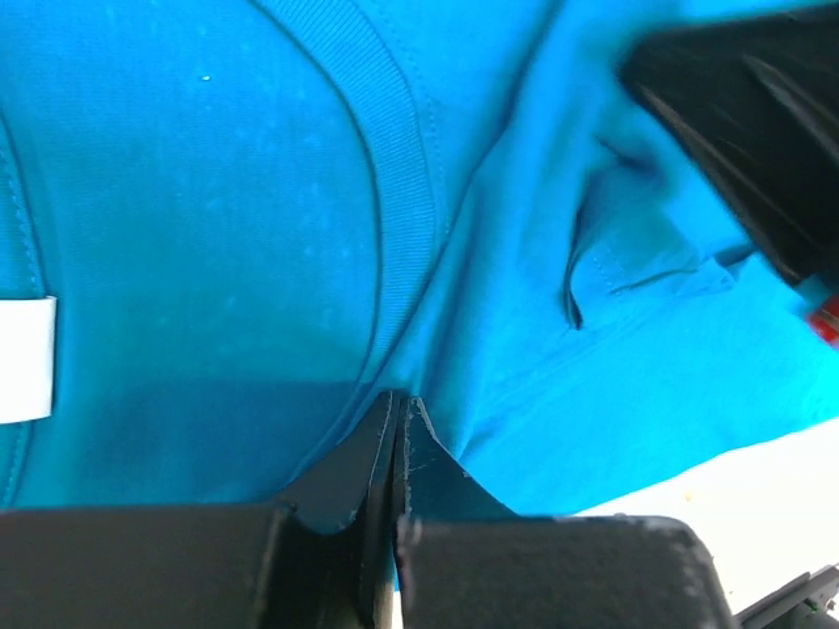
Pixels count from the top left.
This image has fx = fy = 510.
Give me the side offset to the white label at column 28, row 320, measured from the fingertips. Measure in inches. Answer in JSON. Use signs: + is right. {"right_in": -2.8}
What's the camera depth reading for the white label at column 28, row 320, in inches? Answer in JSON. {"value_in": 3.9}
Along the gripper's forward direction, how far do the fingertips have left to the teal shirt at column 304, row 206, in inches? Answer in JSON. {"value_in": 0.9}
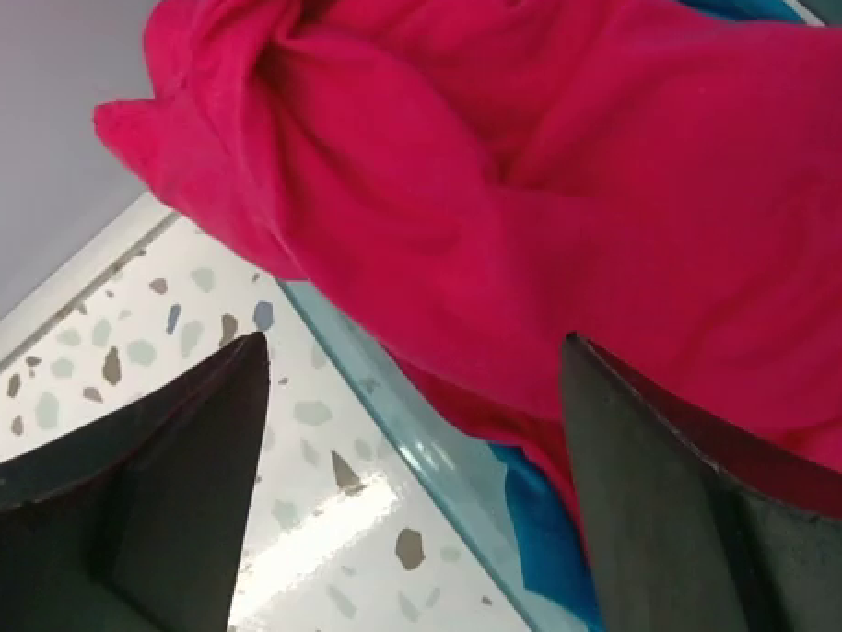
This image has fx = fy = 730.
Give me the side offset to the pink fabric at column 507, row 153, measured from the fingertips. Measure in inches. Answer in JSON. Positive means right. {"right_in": 1.2}
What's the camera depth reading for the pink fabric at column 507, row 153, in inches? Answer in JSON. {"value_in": 9.1}
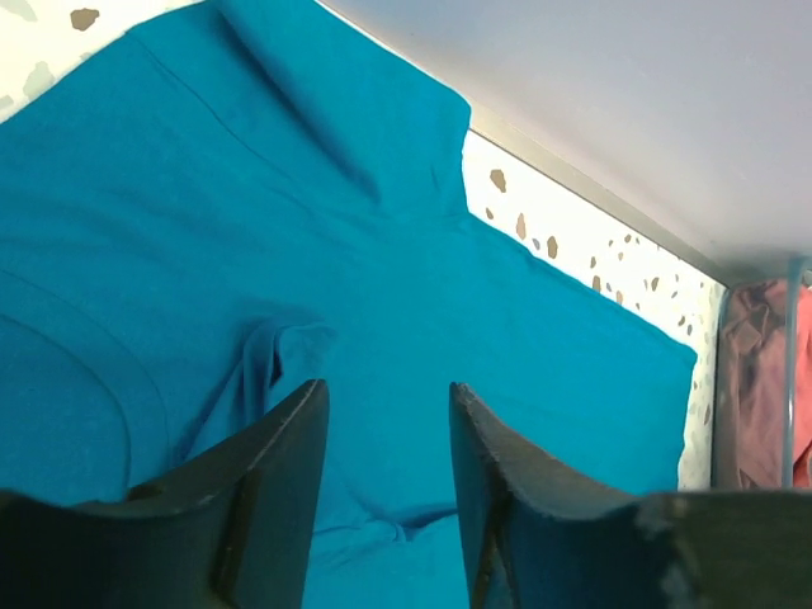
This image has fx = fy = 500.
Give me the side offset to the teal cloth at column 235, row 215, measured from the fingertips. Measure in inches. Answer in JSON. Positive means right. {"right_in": -3.1}
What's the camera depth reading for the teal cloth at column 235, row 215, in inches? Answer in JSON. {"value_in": 9.4}
